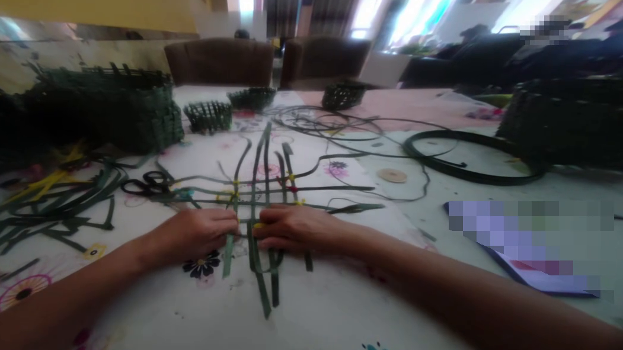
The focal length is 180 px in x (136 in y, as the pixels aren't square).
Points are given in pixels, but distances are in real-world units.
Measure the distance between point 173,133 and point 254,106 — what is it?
406 millimetres

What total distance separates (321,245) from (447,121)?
0.84 metres

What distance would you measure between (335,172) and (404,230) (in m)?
0.18

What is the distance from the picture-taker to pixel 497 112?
2.842 ft

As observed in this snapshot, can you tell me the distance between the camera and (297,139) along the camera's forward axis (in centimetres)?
55.2

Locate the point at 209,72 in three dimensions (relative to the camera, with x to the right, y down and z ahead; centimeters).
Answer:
(-68.6, -94.1, 110.7)

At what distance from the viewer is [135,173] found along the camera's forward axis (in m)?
0.32

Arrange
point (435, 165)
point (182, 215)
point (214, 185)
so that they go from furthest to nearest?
point (435, 165), point (214, 185), point (182, 215)

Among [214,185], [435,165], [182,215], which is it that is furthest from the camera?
[435,165]

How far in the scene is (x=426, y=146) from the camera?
2.049ft

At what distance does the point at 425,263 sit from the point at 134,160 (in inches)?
22.74

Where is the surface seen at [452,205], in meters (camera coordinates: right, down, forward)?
(0.245, 0.075, 0.430)

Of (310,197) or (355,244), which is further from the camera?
(310,197)

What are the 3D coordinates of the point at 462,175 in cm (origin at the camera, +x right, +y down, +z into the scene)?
(32.2, 0.0, 53.2)

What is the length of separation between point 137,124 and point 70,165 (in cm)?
21.3

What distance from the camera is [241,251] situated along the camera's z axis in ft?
0.84

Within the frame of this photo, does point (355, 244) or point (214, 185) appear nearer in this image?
point (355, 244)

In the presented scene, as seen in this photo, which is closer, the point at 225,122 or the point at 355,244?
the point at 355,244

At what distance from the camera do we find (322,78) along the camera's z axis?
5.290 ft

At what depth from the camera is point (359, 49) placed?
1.58m

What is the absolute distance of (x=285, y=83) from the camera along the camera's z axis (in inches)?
60.20

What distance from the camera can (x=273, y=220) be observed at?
0.848 ft

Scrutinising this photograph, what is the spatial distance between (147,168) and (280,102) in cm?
68.9
